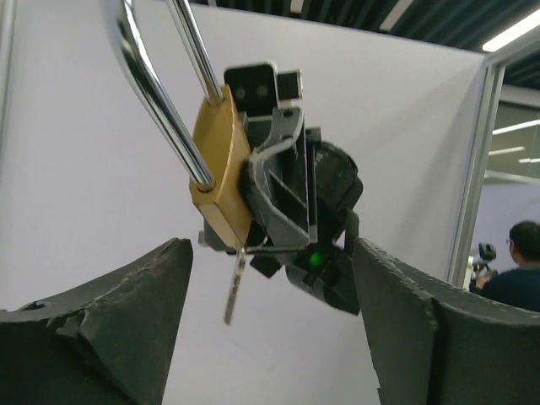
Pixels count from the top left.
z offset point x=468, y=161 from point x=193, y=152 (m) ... 0.62
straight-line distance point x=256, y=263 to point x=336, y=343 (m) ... 0.51
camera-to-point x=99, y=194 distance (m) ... 0.71
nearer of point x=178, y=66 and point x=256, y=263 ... point x=256, y=263
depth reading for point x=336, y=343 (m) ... 0.74
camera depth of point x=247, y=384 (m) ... 0.74
